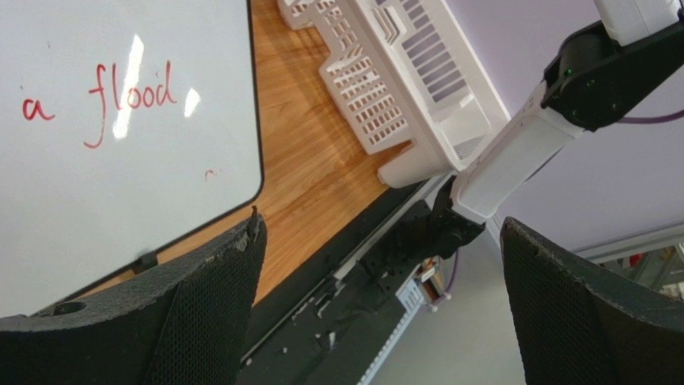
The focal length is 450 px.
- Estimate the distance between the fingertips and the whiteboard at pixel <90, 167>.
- 29.0cm
